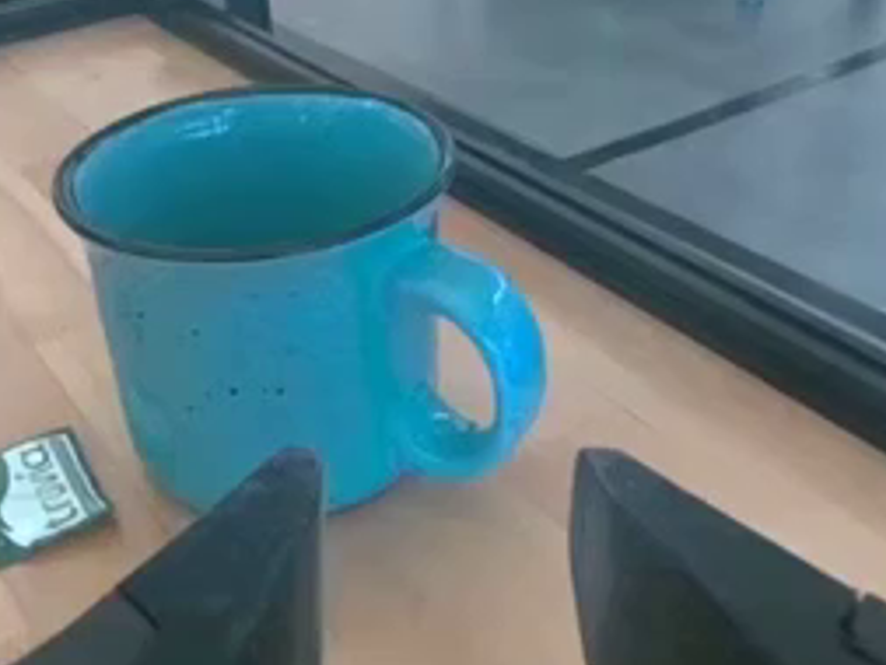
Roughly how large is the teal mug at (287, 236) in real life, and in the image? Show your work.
Real size ≈ 13.6 cm
Edges: (239, 92), (373, 494)
Apparent size = √((373 - 239)² + (494 - 92)²) = 424 px
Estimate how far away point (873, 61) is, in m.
2.863
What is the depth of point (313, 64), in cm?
63.7
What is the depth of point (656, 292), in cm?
41.5
